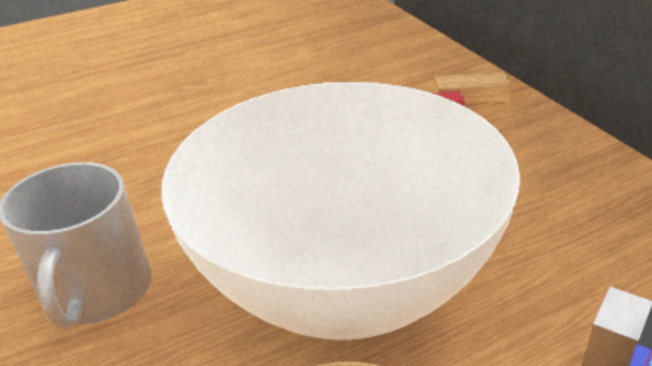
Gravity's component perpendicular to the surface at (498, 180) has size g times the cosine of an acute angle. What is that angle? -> Approximately 73 deg.
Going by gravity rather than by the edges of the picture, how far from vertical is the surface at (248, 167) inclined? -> Approximately 26 deg.
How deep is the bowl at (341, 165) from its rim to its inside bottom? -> Approximately 5 in.
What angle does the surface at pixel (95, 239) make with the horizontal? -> Approximately 90 deg.
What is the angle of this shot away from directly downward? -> Approximately 54 deg.
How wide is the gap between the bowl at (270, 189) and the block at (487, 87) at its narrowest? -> Approximately 8 in.
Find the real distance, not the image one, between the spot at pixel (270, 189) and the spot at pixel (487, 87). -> Approximately 12 in.
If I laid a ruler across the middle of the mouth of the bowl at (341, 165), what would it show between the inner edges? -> Approximately 10 in.
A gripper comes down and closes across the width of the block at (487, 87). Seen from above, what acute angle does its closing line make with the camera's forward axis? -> Approximately 1 deg.
